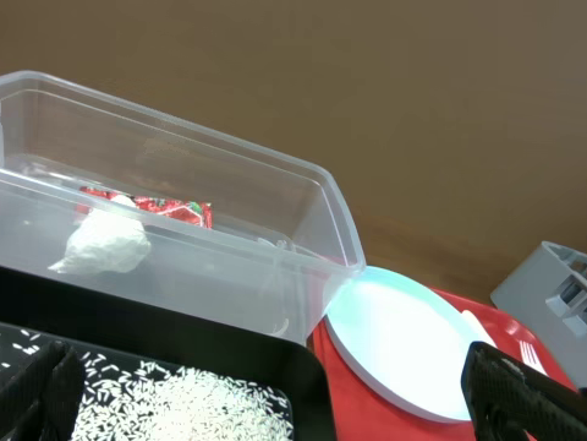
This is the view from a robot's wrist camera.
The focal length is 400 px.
The red snack wrapper at column 195, row 208 and the white tissue at column 108, row 245 are 17.2 centimetres apart.
The span of the white tissue at column 108, row 245 from edge to edge is 5.3 centimetres.
Comparing how far the white tissue at column 108, row 245 and the red snack wrapper at column 195, row 208 are from the camera, the farther is the red snack wrapper.
In camera coordinates, the red tray at column 368, row 420 has a depth of 30.0 centimetres.
